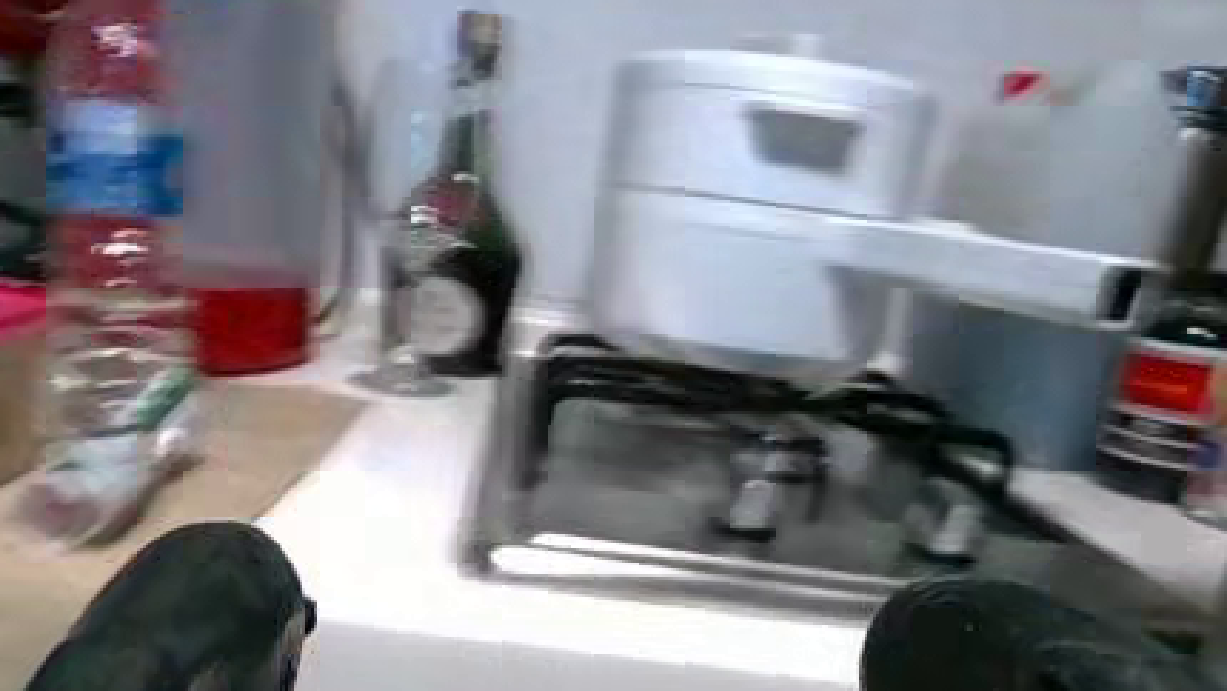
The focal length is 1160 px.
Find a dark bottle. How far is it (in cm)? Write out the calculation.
Pixel: (1177, 375)
Edges: (1140, 494), (1214, 272)
Apparent size = sqrt((1214 - 1140)^2 + (494 - 272)^2) = 234 px
Real size: about 13.1 cm
Distance from the camera = focal length * real size / apparent size = 1160 * 13.1 / 234 = 64.9 cm
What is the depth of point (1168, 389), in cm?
62.6
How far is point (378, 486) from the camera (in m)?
0.48
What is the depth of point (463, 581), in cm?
38.6
